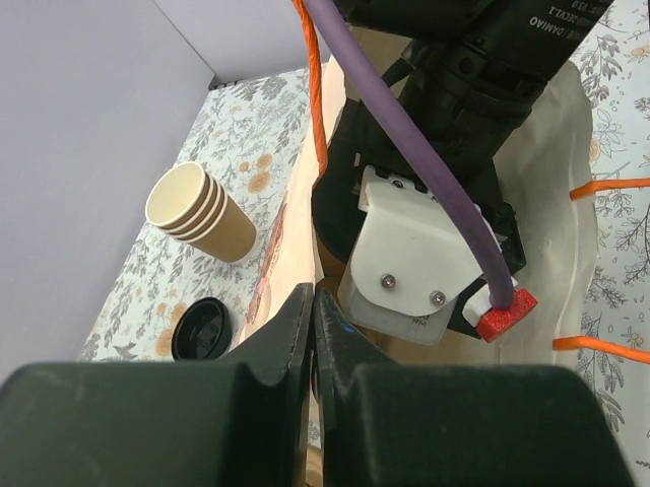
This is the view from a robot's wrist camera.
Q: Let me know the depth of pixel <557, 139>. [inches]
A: Around 8.0 inches
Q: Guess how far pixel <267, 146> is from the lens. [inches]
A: Around 25.1 inches
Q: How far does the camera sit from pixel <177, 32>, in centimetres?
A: Around 76.4 centimetres
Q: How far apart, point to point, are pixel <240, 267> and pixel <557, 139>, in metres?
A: Around 0.412 metres
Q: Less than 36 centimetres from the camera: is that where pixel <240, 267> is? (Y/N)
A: N
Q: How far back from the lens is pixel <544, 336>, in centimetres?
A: Around 19.0 centimetres
